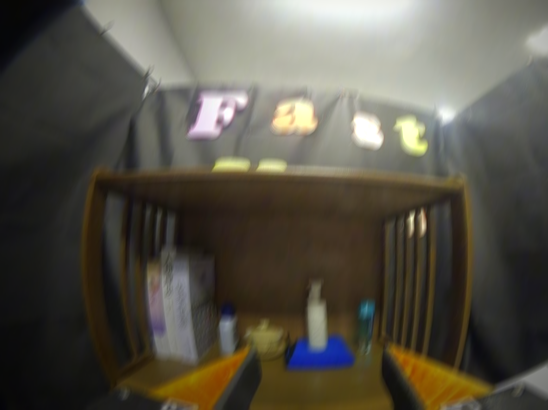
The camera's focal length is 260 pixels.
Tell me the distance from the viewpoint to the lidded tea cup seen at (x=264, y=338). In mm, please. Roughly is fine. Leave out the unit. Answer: 464
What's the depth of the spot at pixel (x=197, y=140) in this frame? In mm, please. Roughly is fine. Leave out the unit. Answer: 1259
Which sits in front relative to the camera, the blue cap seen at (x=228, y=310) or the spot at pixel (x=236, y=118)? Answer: blue cap seen at (x=228, y=310)
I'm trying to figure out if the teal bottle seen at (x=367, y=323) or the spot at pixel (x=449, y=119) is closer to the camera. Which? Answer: teal bottle seen at (x=367, y=323)
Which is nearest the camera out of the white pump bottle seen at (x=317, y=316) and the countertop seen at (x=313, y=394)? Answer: countertop
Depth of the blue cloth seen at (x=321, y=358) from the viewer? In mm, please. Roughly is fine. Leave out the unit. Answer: 424
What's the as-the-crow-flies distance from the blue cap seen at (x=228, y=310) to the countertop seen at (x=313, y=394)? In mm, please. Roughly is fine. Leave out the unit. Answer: 257
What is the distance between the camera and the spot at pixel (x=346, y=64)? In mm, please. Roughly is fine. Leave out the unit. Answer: 2287
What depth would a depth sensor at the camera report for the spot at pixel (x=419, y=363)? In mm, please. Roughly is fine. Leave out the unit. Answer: 95
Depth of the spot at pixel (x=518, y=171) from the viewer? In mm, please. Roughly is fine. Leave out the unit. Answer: 737
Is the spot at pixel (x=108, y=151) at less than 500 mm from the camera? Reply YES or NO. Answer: NO
